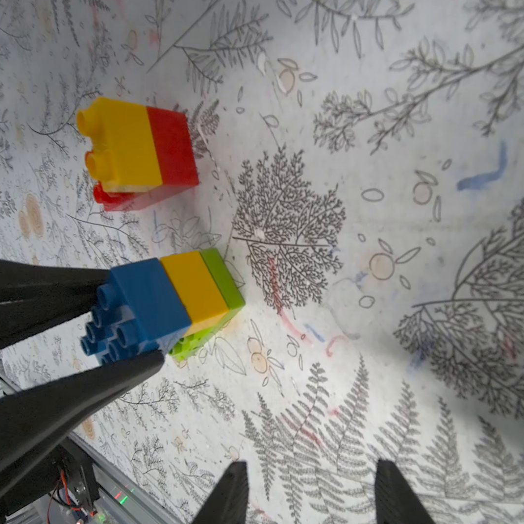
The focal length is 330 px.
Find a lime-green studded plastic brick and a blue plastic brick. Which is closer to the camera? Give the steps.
Lime-green studded plastic brick: pixel (228, 284), depth ~ 15.8 cm
Blue plastic brick: pixel (140, 320), depth ~ 12.4 cm
Compare the depths: 12.4 < 15.8
Answer: blue plastic brick
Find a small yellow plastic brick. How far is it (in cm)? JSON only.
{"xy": [114, 122], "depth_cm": 13.2}
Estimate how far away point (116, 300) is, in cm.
12.7
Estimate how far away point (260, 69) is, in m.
0.13
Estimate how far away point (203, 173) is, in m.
0.16
